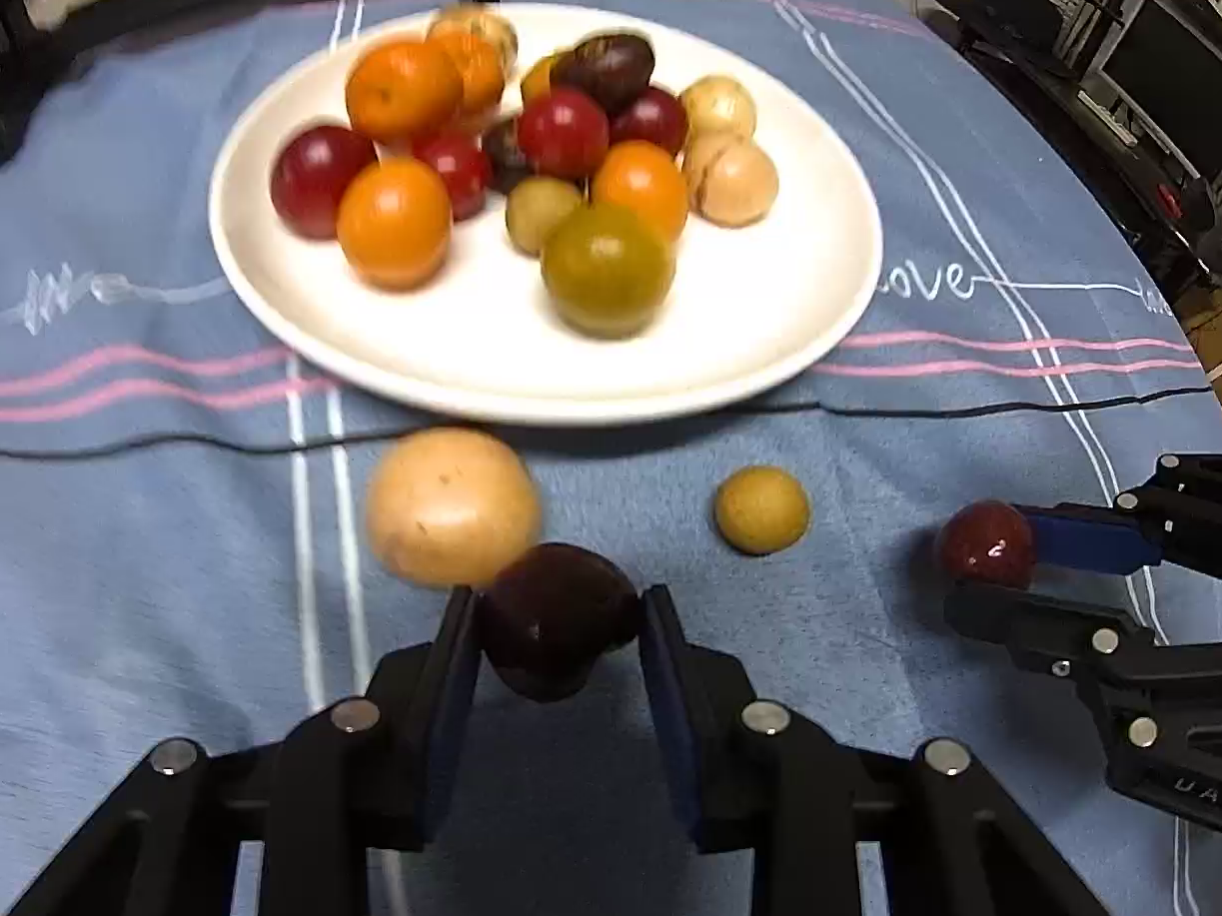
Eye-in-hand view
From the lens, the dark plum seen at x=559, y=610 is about 110 millimeters away.
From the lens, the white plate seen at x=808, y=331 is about 177 millimeters away.
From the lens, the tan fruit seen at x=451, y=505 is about 143 millimeters away.
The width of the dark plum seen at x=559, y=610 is 31 millimeters.
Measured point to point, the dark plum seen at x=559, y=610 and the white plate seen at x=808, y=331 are 122 millimeters apart.
